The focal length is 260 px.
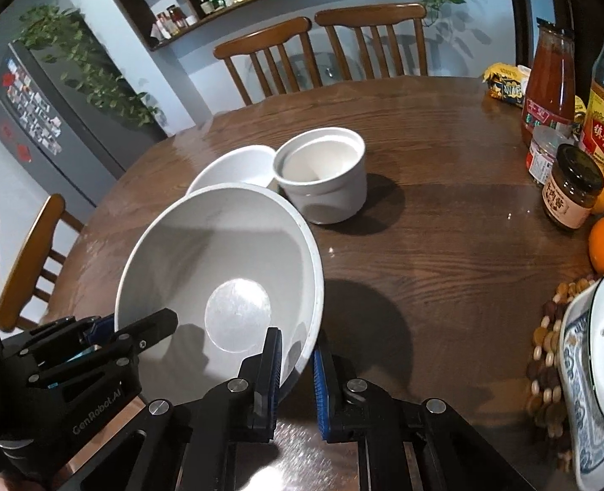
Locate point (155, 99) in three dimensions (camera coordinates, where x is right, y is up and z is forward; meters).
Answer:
(-0.790, 0.828, 1.106)

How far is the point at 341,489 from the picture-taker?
116mm

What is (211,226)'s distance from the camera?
170 millimetres

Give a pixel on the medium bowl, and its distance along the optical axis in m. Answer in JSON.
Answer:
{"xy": [234, 166], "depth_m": 0.301}

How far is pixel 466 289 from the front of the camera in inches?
6.77

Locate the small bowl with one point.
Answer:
[323, 174]

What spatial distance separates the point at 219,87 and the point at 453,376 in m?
1.56

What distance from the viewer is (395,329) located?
0.571ft

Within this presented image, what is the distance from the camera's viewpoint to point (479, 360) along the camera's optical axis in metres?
0.14

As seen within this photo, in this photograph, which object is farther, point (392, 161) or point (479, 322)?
point (392, 161)

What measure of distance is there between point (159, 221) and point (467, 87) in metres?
0.52

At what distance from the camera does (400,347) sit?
0.17 meters

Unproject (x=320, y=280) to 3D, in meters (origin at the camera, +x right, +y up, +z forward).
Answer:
(0.008, -0.015, 0.108)

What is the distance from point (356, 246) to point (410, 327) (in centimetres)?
8.5

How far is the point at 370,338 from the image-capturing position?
177 mm

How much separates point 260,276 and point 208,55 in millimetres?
1431

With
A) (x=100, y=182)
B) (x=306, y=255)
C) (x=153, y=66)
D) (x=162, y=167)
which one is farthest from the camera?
(x=100, y=182)

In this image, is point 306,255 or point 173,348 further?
point 173,348

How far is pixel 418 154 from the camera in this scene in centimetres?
27.0
